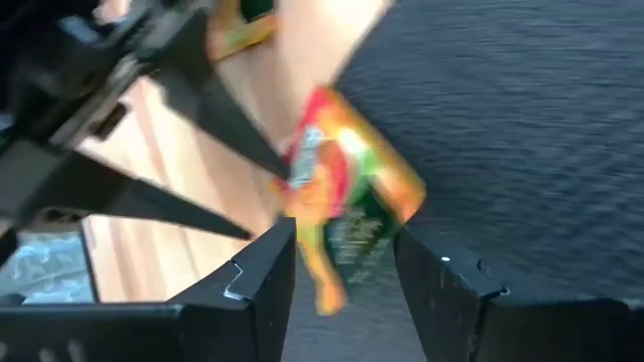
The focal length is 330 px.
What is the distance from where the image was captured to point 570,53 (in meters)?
0.093

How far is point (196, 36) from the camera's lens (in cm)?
12.9

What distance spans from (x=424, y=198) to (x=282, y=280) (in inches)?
2.55

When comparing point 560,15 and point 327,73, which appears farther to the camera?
point 327,73

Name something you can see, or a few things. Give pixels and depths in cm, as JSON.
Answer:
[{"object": "sachet", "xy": [346, 201], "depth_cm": 12.6}]

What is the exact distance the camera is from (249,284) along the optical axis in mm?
64

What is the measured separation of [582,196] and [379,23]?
0.300 ft

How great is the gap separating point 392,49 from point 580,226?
0.280 ft

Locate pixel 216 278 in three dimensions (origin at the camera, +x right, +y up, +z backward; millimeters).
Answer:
(-20, -20, -66)

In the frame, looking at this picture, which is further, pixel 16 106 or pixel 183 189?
pixel 183 189

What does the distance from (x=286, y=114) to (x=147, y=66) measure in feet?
0.206

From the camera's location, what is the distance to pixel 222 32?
18.4 centimetres

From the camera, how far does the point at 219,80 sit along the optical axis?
13.9 cm

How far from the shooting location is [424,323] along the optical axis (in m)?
0.085

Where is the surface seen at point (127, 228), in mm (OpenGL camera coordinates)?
(-165, -41, -282)

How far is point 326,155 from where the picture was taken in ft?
0.443

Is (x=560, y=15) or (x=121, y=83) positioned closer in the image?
(x=560, y=15)

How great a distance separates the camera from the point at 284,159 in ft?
0.509
